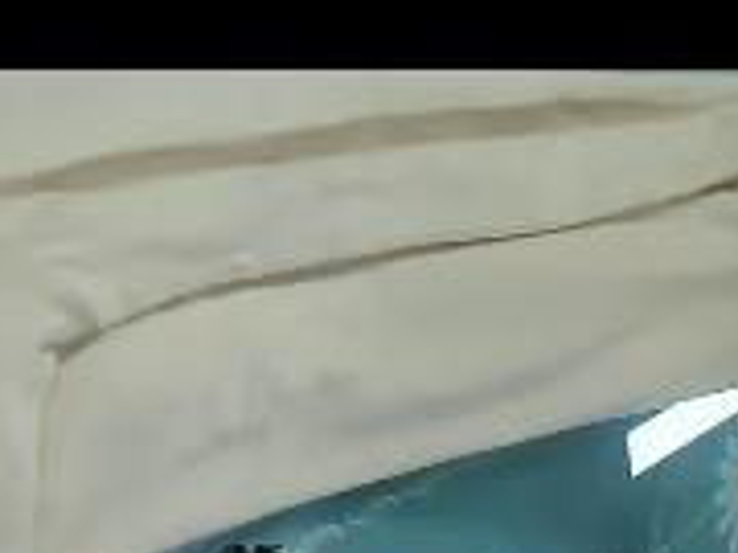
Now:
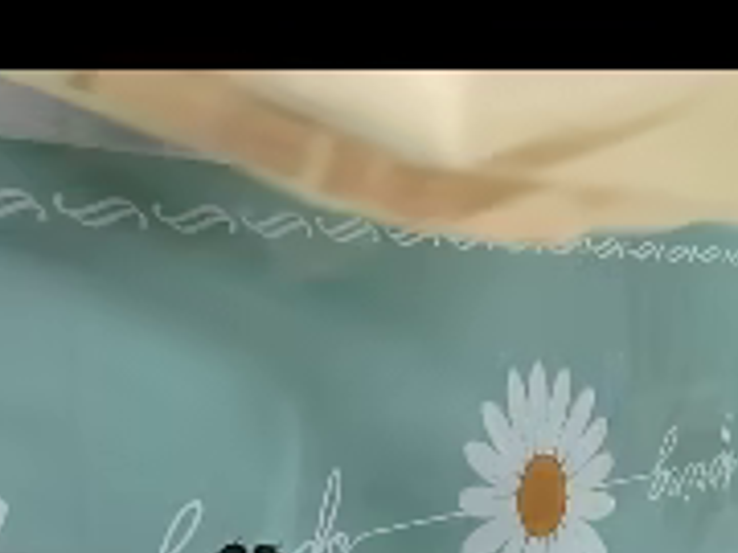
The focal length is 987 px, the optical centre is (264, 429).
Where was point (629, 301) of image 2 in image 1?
[548, 468]
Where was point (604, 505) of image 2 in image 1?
out of view
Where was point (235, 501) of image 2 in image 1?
out of view
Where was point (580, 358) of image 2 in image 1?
[500, 550]
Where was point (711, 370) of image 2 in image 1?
[637, 483]
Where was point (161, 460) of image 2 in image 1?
out of view
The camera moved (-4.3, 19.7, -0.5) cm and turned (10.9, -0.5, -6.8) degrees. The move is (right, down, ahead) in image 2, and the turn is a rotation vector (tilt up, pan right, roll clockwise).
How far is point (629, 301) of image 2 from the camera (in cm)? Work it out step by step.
Match in image 1: (548, 468)
Lens distortion: small
Corrected for the turn = (548, 468) rotated by (-10.9, 0.5, 6.8) degrees = (548, 695)
Disparity in y = 695 − 301 = 394 px
Pixels from centre = 695 − 429 = 266 px
Depth = (focal length × move down − pixels from centre × move ahead) ÷ disparity = (987 × 19.7 − 266 × (-0.5)) ÷ 394 = (19443.9 − (-133)) ÷ 394 = 19576.9 ÷ 394 = 49.7 cm
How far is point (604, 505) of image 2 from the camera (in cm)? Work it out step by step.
Match in image 1: out of view, so can't triangulate
Estimated depth ≈ 48.3 cm
